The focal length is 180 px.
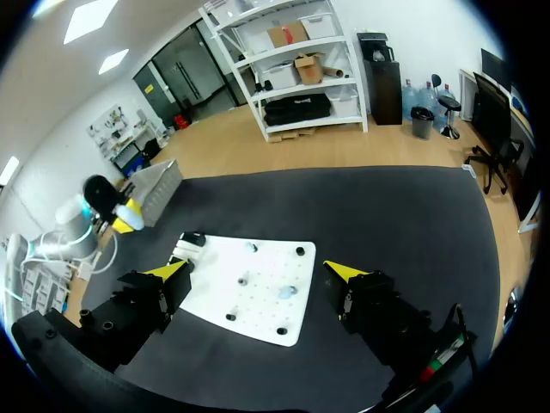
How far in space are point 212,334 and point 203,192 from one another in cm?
36.6

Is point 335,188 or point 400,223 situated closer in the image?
point 400,223

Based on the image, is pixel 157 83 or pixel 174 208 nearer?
pixel 174 208

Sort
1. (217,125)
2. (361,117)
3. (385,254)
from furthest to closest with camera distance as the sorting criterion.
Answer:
(217,125) → (361,117) → (385,254)

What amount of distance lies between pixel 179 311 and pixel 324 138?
6.204 feet

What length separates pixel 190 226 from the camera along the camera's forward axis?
0.414 m

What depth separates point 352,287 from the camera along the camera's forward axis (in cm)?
6.9

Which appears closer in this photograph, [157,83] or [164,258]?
[164,258]

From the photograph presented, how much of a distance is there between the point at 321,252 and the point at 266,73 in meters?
1.751

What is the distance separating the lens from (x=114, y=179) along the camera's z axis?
125.44 inches

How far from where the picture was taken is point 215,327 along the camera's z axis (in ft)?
0.764

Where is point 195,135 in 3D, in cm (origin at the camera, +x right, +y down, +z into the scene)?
(-139.4, -135.3, 341.3)

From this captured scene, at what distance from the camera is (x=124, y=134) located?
10.972ft

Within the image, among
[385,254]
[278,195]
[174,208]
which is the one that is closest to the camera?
[385,254]

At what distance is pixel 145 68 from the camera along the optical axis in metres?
3.055

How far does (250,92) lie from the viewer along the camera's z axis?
282.1 cm

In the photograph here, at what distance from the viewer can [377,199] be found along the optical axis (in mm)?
277

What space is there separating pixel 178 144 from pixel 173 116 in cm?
142.9

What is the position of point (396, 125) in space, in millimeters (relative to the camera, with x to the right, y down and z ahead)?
(1459, -829, 1465)

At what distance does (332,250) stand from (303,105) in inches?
72.55

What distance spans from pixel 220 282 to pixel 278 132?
79.05 inches

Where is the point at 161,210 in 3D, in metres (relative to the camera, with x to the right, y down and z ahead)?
(-0.322, 0.030, 0.513)

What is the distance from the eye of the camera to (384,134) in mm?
1440
